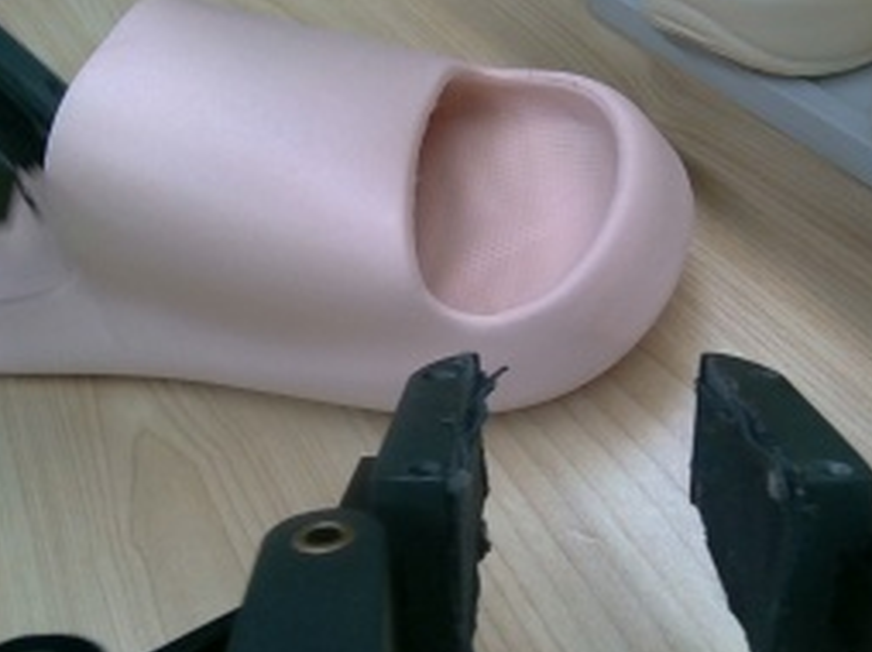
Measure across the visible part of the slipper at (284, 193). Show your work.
Real size ≈ 9.1 cm
Edge pixels: (266, 390), (300, 28)
Size in the image = √((300 − 266)² + (390 − 28)²) = 364 px
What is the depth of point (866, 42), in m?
0.200
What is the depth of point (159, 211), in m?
0.165
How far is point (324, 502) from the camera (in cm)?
18.5
